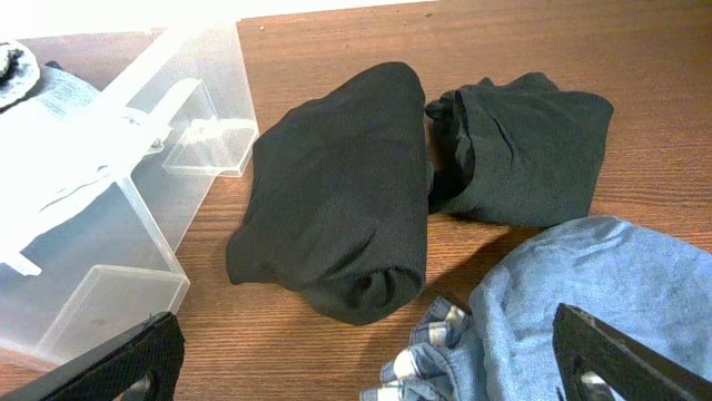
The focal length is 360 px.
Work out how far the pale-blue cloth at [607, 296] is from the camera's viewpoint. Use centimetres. 17.4 centimetres
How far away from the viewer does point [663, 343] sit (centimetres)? 15.8 centimetres
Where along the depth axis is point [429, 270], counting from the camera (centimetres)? 24.4 centimetres
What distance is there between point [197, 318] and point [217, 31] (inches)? 7.5 inches
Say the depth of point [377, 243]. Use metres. 0.185 metres
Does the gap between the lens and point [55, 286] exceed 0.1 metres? yes
